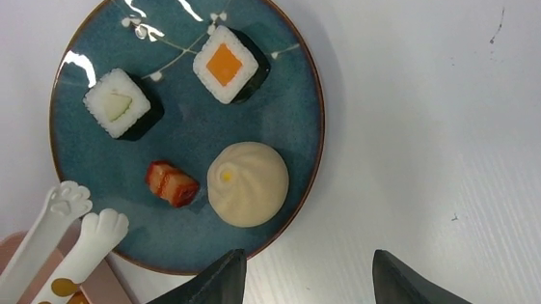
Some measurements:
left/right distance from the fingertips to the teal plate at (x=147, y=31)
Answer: 0.121 meters to the left.
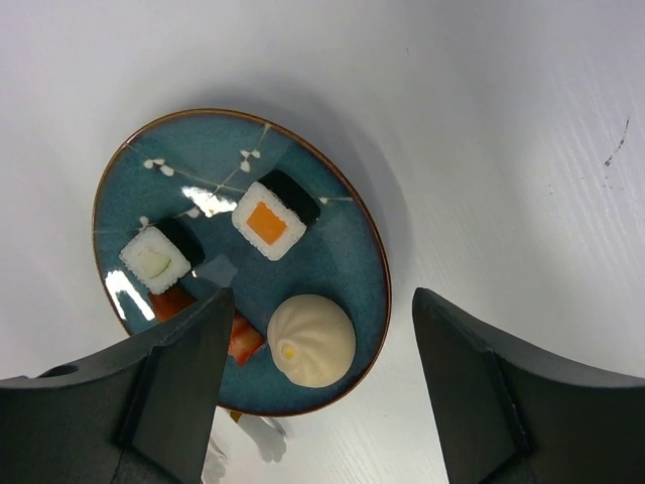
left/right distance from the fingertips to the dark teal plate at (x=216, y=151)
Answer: 0.065 meters to the left.
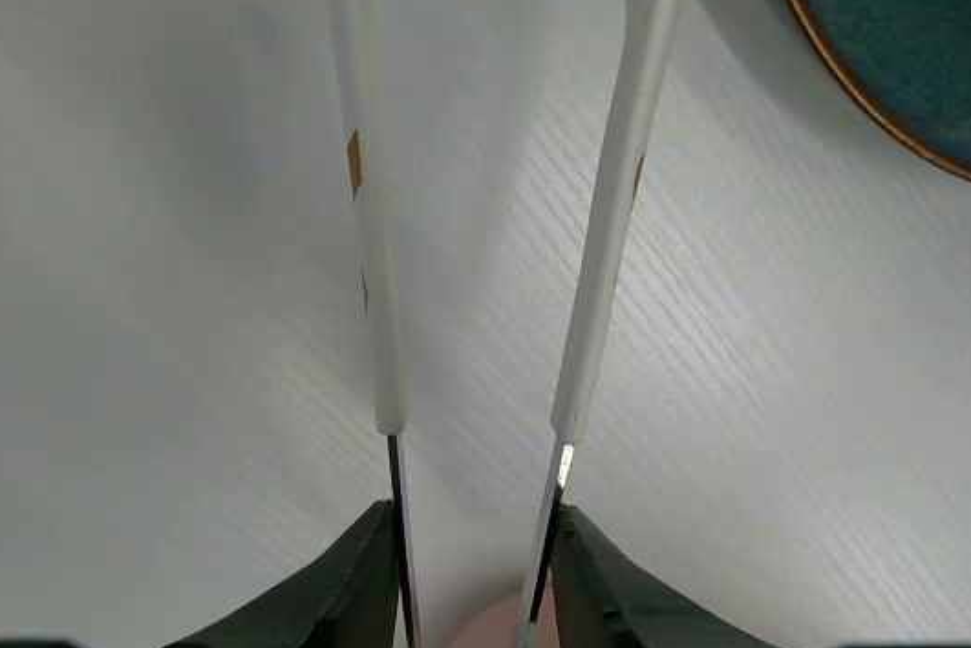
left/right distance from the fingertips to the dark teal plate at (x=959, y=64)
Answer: 0.115 meters to the right.
